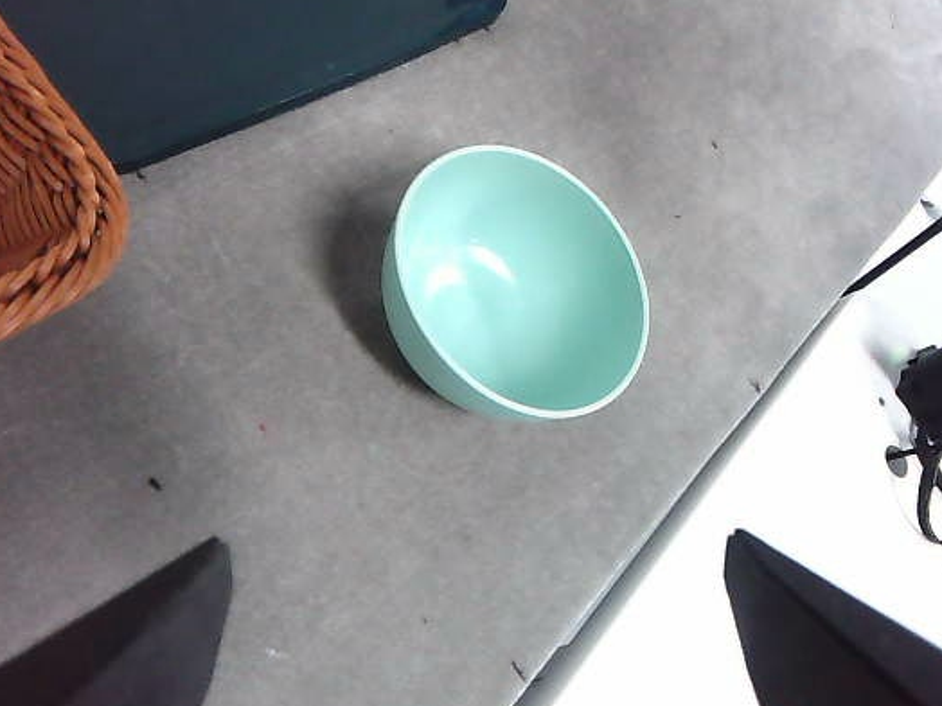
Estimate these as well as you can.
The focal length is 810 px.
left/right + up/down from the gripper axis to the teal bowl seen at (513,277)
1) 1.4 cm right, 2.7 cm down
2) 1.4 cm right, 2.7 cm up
1
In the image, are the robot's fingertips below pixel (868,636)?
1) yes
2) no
2
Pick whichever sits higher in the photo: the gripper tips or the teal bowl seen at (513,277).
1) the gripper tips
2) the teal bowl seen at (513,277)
2
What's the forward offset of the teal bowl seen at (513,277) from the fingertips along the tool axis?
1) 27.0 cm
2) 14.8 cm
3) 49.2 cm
1
